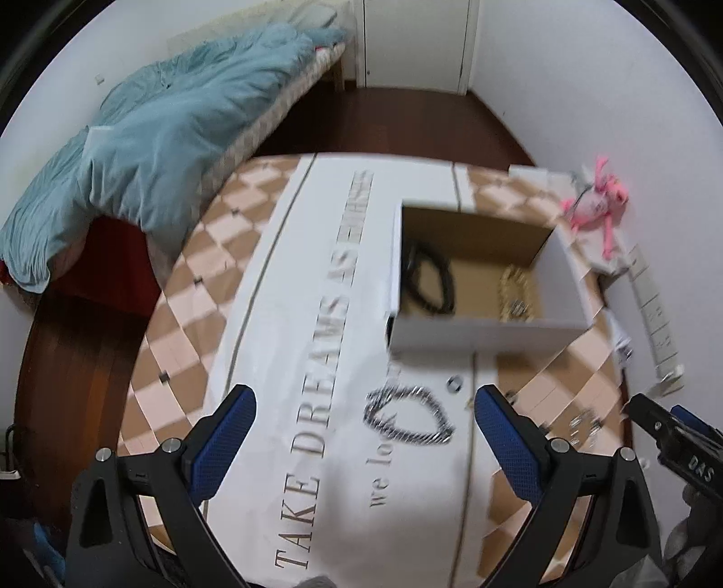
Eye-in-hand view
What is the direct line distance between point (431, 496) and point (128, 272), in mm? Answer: around 613mm
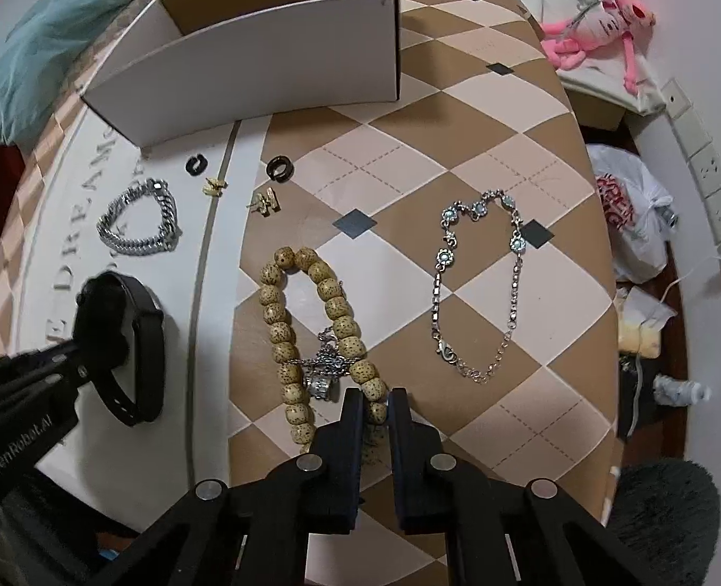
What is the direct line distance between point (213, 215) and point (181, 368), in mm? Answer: around 78mm
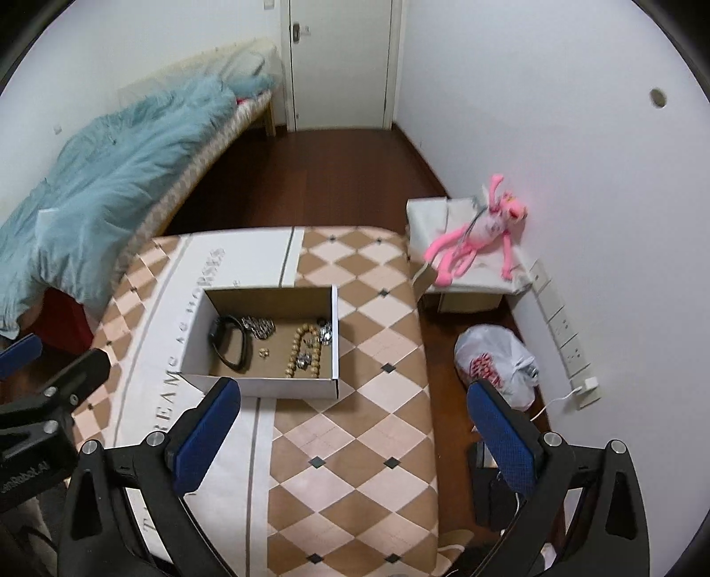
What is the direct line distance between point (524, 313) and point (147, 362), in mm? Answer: around 966mm
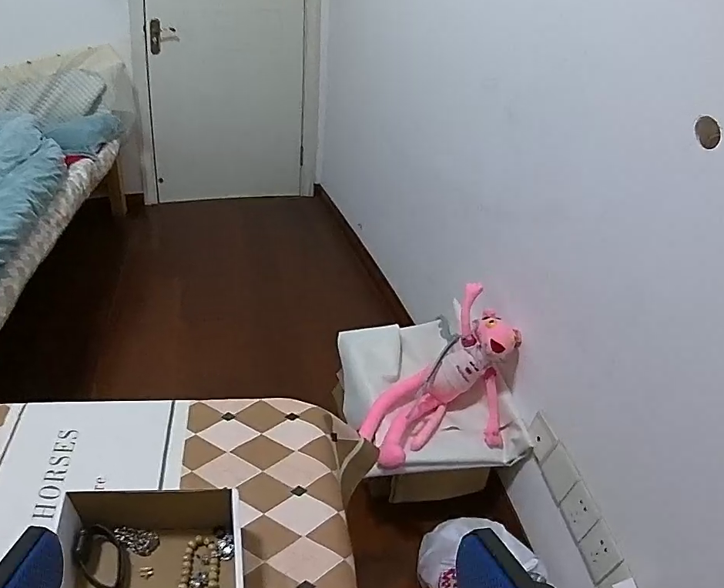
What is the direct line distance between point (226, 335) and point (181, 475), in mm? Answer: around 1009mm
